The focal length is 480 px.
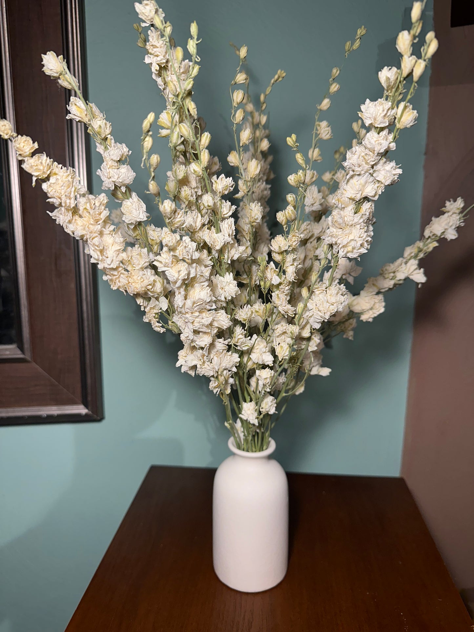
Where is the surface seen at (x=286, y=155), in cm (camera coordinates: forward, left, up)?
(108, -11, 36)

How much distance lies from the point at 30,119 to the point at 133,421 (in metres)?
0.71

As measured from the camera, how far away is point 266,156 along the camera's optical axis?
1.02 meters

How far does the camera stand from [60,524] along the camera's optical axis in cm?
122

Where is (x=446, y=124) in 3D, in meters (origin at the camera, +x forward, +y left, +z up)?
(1.00, -0.43, 0.40)

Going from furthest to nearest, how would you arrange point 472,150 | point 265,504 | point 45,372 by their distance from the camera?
point 45,372 → point 472,150 → point 265,504

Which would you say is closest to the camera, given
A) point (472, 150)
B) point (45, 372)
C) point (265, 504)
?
point (265, 504)

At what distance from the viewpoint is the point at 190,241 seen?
24.8 inches

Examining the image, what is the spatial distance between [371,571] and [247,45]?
108cm

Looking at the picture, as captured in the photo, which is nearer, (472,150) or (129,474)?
(472,150)

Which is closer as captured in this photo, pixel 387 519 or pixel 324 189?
pixel 324 189

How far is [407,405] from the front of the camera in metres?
1.19

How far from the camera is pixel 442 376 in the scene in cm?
104

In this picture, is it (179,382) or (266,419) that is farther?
(179,382)

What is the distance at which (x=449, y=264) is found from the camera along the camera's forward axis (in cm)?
101

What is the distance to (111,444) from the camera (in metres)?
1.19

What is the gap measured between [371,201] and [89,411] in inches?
32.4

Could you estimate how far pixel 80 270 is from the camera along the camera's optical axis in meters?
1.08

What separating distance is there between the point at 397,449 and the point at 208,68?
3.28 ft

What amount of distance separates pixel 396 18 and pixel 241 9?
1.08 feet

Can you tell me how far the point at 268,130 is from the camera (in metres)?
0.95

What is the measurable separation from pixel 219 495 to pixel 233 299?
1.08 ft

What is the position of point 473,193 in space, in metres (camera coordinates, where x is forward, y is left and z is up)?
(0.94, -0.46, 0.24)
